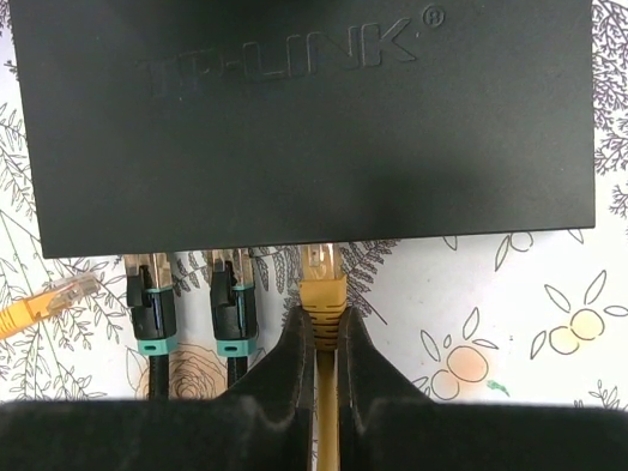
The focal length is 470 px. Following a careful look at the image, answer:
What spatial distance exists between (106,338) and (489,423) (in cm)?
17.2

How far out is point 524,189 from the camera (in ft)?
0.369

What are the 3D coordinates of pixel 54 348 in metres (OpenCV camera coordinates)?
(-0.100, 0.044, 0.182)

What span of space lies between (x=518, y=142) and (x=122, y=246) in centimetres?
11.3

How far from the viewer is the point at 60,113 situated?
141mm

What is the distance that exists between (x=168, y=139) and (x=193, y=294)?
0.057m

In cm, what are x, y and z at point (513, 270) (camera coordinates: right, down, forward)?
(6.0, 1.0, 13.8)

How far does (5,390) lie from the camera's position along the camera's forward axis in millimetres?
190

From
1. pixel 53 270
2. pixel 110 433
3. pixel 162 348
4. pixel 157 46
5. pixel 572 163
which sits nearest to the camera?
pixel 110 433

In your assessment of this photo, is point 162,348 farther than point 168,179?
Yes

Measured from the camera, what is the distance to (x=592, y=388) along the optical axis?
0.440 ft

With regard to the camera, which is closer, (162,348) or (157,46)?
(157,46)

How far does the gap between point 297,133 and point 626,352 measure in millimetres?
113

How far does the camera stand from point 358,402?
74mm

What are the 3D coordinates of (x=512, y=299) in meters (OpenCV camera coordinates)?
(0.060, 0.019, 0.138)

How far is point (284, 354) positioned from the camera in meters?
0.101

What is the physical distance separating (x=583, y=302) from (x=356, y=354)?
0.077 meters

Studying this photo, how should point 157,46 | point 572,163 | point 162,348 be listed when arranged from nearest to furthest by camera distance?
1. point 572,163
2. point 157,46
3. point 162,348

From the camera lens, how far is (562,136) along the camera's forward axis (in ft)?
0.358

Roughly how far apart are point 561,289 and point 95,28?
0.152m

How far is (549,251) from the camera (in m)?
0.135

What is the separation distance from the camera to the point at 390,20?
0.382 feet

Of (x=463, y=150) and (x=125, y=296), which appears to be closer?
(x=463, y=150)
